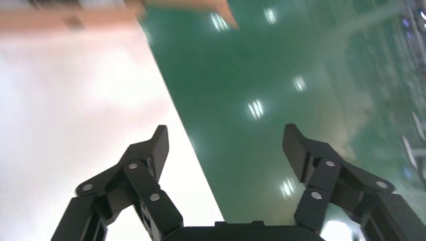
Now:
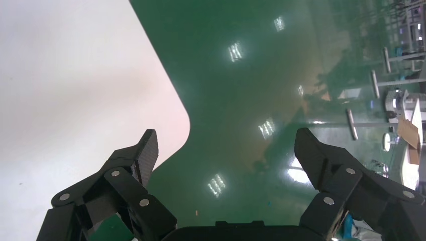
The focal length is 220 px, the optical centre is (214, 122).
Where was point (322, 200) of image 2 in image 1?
on the gripper
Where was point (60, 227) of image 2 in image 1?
on the gripper
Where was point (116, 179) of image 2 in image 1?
on the gripper
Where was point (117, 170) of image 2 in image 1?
on the gripper
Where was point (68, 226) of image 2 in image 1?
on the gripper
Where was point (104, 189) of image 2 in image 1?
on the gripper
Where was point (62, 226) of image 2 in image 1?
on the gripper
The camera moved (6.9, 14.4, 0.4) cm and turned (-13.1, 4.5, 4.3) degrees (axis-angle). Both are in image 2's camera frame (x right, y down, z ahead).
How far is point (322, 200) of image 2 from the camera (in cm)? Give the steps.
Match in image 1: it moves with the camera, so can't triangulate
Depth by eye ≈ 7.8 cm
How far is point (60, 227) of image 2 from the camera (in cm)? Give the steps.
Match in image 1: it moves with the camera, so can't triangulate
Depth by eye ≈ 7.2 cm
